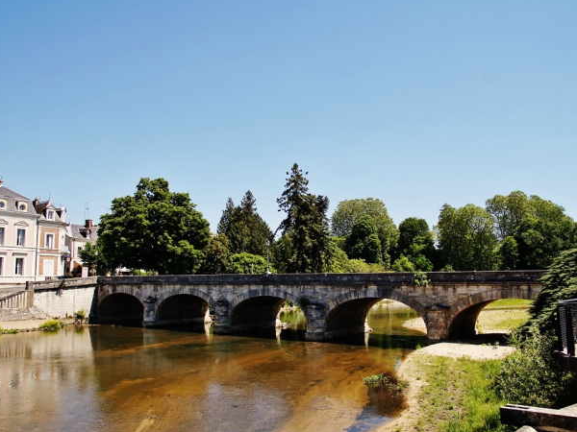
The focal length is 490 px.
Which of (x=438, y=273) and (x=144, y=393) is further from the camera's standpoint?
(x=438, y=273)

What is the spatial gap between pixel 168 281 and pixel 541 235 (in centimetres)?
4404

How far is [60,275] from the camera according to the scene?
51.1 meters

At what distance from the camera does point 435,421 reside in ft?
43.8

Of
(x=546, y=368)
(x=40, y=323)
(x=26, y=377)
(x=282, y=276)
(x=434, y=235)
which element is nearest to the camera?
(x=546, y=368)

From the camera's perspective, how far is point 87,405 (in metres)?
17.1

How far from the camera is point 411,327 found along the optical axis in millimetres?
35929

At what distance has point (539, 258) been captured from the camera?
5642 cm

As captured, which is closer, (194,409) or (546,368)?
(546,368)

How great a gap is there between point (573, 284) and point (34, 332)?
35236 millimetres

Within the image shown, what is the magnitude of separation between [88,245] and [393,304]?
38917 millimetres

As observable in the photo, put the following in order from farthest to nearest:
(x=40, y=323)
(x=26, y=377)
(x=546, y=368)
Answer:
(x=40, y=323)
(x=26, y=377)
(x=546, y=368)

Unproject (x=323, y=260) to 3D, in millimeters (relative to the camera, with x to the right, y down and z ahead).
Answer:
(3217, 4091, 44527)

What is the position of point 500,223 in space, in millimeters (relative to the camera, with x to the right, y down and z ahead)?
(31585, 1084, 72015)

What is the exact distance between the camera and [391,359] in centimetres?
2369

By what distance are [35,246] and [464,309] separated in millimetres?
40537

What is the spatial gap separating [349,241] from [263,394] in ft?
192

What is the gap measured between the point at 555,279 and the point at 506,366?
14.6ft

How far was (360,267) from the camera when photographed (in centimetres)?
5984

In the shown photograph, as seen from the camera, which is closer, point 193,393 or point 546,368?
point 546,368

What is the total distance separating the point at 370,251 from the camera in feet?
239

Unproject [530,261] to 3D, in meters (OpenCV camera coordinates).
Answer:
(28.68, 5.42, 57.28)

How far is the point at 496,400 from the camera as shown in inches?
525
